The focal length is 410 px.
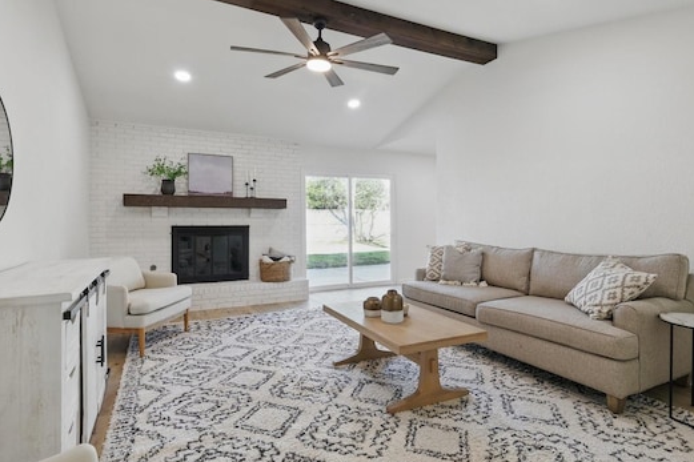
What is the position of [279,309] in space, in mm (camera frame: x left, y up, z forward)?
(861, -992, 5278)

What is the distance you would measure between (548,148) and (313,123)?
304 cm

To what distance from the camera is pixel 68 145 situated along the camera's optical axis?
12.1ft

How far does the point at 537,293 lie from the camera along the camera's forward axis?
370 cm

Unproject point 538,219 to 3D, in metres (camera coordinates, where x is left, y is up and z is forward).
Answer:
(-1.92, 0.12, 4.13)

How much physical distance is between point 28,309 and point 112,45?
10.8ft

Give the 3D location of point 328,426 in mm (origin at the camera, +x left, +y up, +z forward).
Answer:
(103, -1085, 2327)

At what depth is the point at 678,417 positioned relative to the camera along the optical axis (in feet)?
8.10

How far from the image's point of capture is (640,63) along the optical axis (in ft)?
10.7

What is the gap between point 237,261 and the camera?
19.1 ft

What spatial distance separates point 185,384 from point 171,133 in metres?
3.68

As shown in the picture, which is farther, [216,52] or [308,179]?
[308,179]

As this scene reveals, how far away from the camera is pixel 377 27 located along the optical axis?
356 centimetres

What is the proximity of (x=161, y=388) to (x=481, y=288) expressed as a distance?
2.83 meters

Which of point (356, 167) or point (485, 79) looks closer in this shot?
point (485, 79)

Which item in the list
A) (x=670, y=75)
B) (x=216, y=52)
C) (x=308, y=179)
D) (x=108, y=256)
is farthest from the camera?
(x=308, y=179)

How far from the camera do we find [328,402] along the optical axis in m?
2.63

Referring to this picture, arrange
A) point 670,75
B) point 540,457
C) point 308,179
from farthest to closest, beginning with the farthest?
point 308,179
point 670,75
point 540,457

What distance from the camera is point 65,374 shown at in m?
1.51

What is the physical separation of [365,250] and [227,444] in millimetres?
4965

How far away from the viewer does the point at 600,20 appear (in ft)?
11.2

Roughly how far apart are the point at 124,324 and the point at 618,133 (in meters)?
4.41
